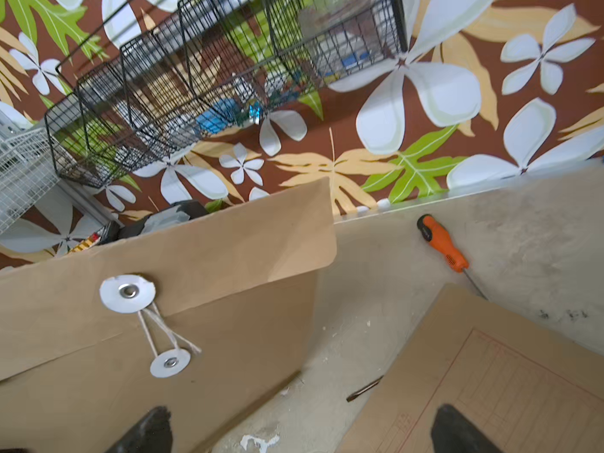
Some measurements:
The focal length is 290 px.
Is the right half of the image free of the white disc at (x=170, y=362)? yes
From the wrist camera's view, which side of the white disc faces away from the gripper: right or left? left
